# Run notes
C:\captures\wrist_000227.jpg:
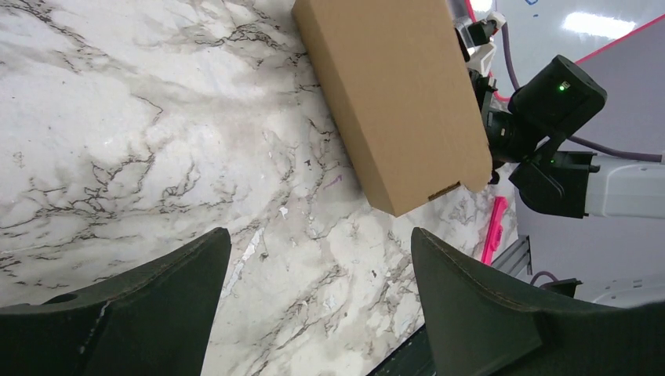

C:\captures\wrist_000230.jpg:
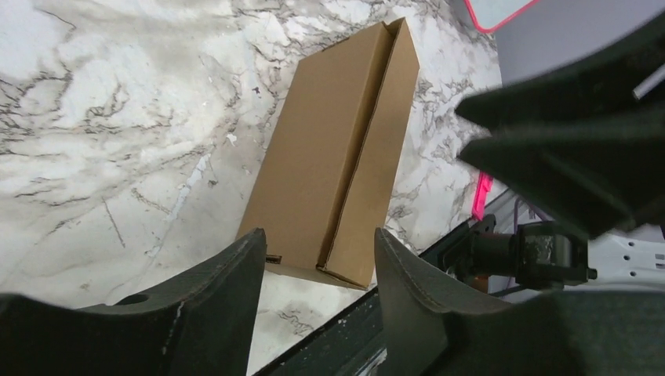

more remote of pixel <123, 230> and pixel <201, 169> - pixel <201, 169>
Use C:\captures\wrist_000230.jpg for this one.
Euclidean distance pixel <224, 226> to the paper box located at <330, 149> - 9.7 centimeters
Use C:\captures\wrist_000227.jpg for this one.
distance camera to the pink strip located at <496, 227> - 59.2 centimeters
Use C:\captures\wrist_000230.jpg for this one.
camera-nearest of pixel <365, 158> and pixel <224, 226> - pixel <365, 158>
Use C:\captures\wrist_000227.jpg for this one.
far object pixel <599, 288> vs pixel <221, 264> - pixel <599, 288>
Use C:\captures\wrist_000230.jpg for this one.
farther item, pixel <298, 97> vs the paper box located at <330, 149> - pixel <298, 97>
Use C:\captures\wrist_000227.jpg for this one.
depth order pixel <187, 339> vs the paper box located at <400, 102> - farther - the paper box located at <400, 102>
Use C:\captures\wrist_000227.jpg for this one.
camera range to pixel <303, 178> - 27.5 centimeters
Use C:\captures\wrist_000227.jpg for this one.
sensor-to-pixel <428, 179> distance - 25.6 centimeters
